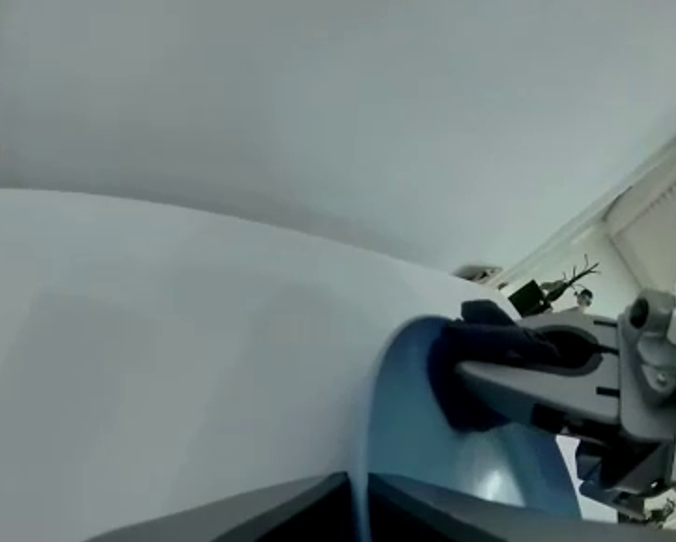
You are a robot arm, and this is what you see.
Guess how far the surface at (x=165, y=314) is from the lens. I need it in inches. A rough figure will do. 5
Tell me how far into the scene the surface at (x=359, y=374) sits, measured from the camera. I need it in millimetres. 173
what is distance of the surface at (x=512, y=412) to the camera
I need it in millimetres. 123
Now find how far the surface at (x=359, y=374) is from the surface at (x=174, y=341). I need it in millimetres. 112
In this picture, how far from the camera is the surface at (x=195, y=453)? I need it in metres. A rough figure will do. 0.09
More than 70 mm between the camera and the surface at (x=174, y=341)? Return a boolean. true
